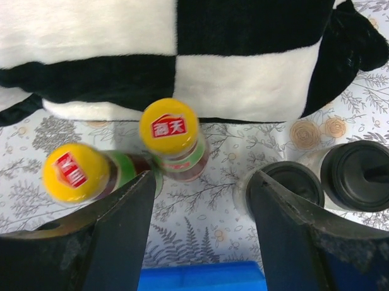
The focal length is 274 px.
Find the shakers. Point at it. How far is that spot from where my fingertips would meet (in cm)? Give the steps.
Where the fingertips would meet: pixel (201, 176), depth ≈ 14.9 cm
Shakers: pixel (362, 175), depth ≈ 22.5 cm
Ahead = object depth − fingertip depth = 22.5 − 14.9 = 7.6 cm
Right of the fingertips ≈ 13.3 cm
Down from the fingertips ≈ 0.9 cm
Straight-line distance = √(ahead² + right² + down²) = √(7.6² + 13.3² + 0.9²) = 15.3 cm
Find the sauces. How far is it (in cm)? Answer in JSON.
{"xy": [169, 129], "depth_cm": 14.8}
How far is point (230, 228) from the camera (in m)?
0.32
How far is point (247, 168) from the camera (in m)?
0.34
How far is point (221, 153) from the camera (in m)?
0.34
